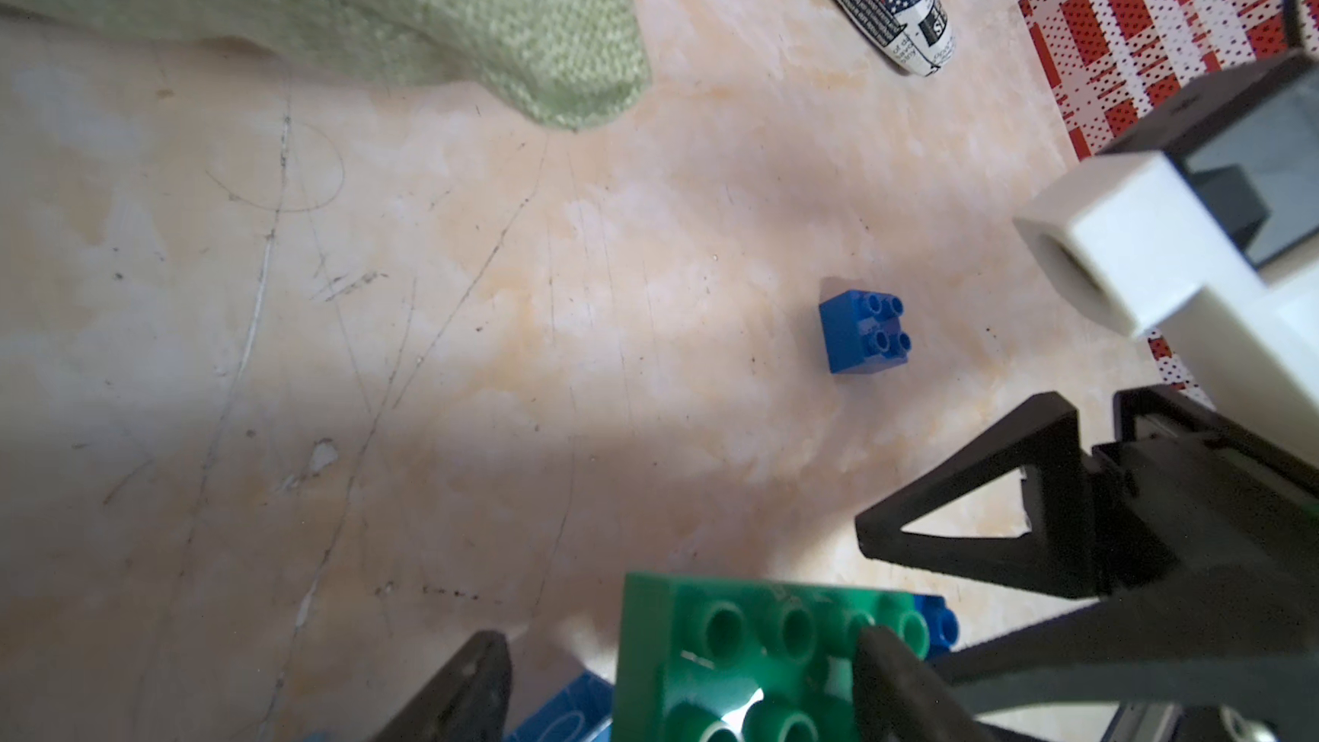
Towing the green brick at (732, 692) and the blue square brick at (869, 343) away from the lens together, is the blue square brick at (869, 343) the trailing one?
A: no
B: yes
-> A
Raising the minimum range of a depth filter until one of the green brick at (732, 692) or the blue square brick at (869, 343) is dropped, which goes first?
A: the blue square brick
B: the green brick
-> B
